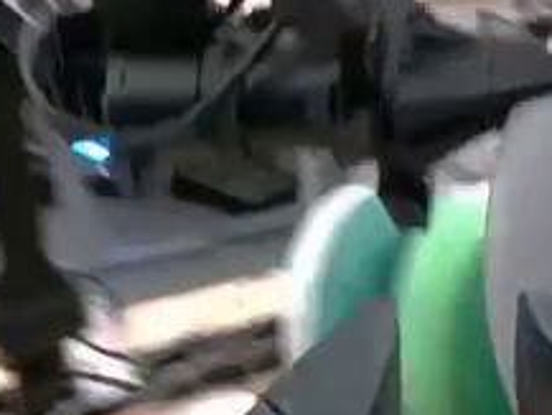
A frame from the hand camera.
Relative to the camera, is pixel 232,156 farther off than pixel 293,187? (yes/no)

No.

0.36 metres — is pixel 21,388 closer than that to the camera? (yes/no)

No.

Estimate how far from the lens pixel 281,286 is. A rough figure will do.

Approx. 1.02 metres.

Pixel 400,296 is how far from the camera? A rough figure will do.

Approx. 0.59 metres.

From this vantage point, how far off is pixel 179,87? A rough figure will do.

Approx. 0.38 metres.

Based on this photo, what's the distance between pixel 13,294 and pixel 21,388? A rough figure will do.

Approx. 0.12 metres.

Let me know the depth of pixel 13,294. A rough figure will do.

Approx. 0.76 metres.

